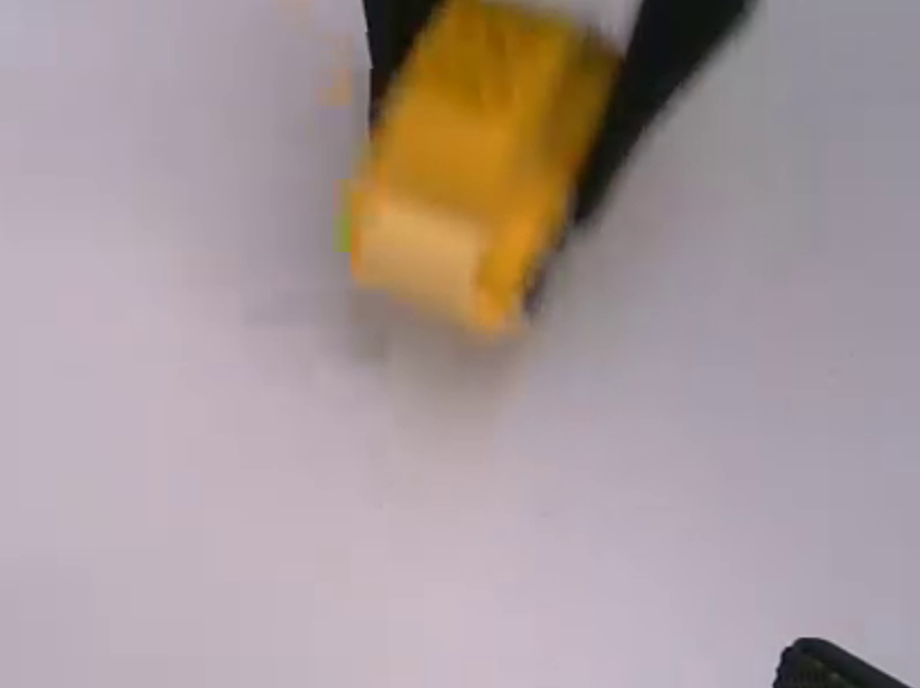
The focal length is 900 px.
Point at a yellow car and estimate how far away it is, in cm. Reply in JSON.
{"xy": [460, 196], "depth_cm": 22.4}
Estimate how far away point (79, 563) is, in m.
0.261
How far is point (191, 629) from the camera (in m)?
0.249
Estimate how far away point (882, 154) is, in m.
0.315
